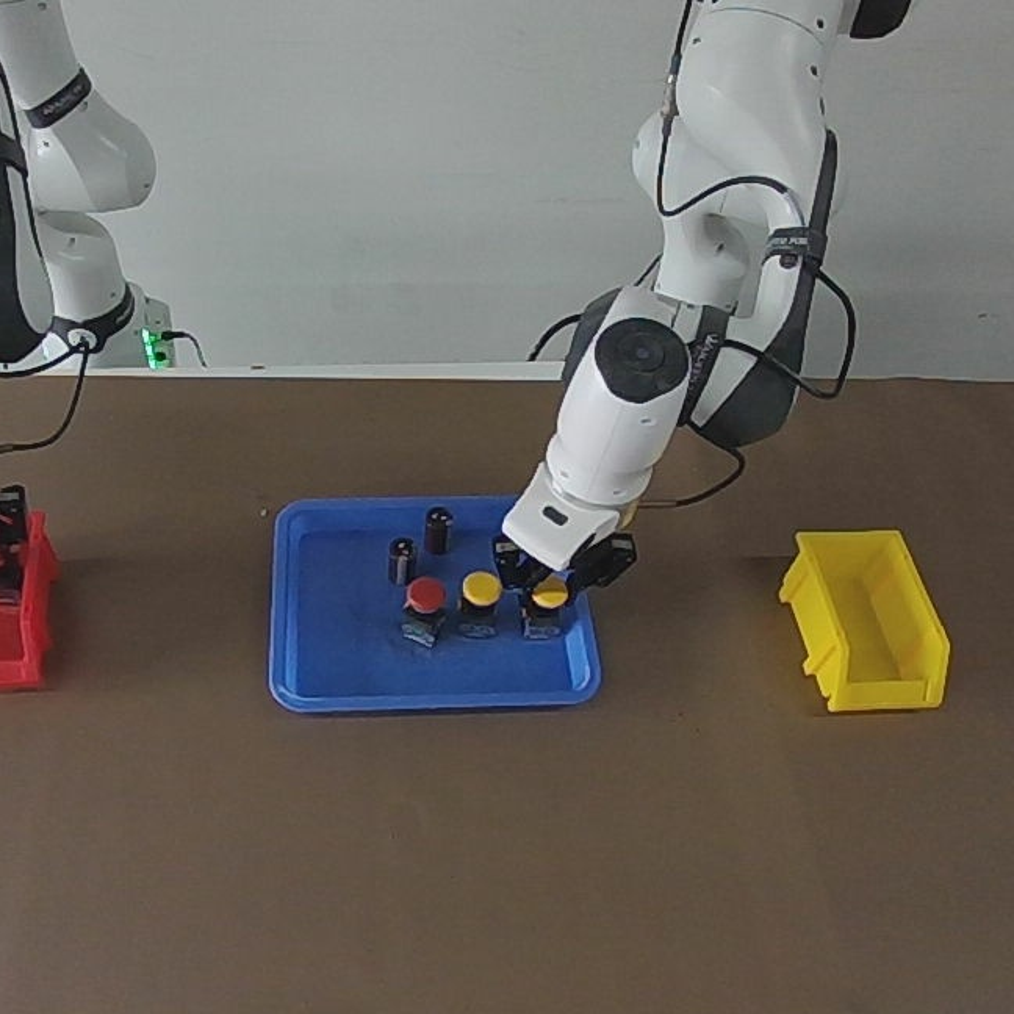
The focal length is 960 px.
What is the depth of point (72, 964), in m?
0.823
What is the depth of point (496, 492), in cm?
111.0
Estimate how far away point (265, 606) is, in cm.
103.3
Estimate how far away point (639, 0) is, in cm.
148.1
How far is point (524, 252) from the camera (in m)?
1.851
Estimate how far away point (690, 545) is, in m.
1.093
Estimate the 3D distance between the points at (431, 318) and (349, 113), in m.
0.460
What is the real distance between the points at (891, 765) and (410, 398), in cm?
67.9
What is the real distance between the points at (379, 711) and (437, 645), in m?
0.099
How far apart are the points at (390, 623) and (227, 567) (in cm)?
19.5
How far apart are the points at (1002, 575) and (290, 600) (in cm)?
79.9
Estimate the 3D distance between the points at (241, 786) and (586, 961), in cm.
34.9
